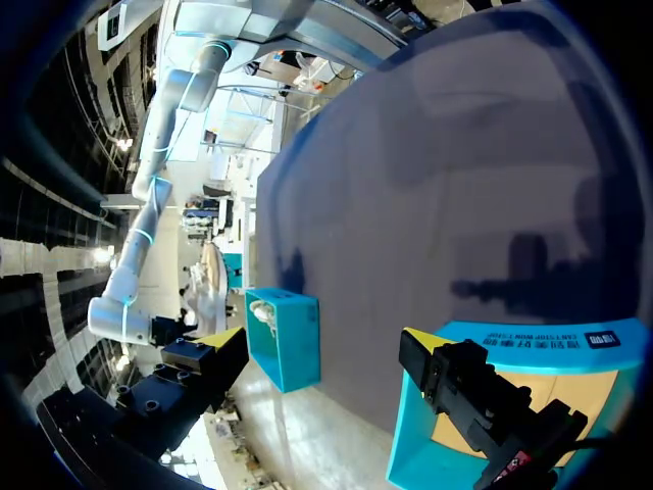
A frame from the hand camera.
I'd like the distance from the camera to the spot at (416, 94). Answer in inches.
The camera is 13.5 in from the spot at (416, 94).
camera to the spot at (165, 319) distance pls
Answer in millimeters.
Looks like 464 mm.
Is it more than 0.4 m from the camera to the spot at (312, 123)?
Yes.
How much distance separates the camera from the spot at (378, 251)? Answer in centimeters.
The depth is 45.5 cm.
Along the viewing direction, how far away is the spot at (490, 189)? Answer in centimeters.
Approximately 25.2 cm.
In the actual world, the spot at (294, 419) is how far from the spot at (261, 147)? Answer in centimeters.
Roughly 451.7 cm in a straight line.
